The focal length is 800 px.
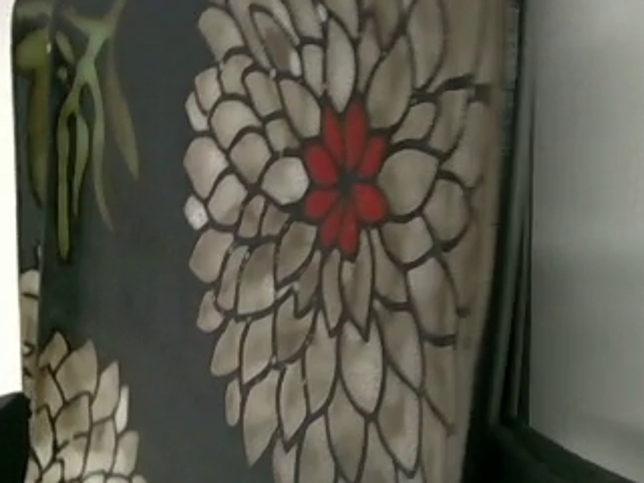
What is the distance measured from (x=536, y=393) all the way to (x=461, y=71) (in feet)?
0.240

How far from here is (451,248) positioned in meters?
0.142

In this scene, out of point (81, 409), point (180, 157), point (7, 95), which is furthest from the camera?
point (7, 95)

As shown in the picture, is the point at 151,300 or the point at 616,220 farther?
the point at 151,300

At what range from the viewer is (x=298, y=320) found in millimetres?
176

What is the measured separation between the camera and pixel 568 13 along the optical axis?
0.168 meters

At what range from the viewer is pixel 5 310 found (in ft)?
1.125

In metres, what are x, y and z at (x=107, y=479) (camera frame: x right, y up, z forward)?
(-0.066, -0.074, 0.237)

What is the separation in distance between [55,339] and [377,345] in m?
0.145

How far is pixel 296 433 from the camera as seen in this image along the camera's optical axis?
174 mm

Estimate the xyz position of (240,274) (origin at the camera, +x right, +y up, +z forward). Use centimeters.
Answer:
(-2.0, -0.8, 19.1)

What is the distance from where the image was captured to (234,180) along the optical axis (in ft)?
0.634

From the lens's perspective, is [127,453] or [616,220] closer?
[616,220]

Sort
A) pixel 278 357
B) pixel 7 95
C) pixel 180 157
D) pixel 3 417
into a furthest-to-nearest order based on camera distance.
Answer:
pixel 7 95 > pixel 180 157 > pixel 278 357 > pixel 3 417

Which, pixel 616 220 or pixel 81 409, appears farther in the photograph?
pixel 81 409

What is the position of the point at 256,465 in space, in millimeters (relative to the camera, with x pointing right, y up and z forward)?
(-16, -53, 185)

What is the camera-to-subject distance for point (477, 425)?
12.6 cm

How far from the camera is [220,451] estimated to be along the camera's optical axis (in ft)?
0.642

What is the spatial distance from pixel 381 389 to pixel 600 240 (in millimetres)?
53

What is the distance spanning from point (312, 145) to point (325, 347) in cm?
4.3

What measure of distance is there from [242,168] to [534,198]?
2.63 inches

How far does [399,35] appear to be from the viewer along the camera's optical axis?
0.494 feet

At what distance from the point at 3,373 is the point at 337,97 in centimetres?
25.3
